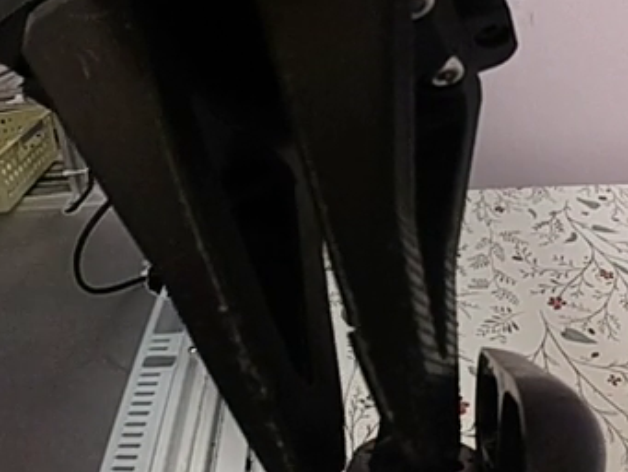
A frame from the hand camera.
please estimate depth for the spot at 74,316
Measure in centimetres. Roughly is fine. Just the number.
59
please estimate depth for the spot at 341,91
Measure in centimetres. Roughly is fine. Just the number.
7
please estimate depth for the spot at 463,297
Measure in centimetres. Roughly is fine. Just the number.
57
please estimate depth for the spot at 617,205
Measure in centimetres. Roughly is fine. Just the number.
69
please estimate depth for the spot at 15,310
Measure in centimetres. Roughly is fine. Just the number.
60
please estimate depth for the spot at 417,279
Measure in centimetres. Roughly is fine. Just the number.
7
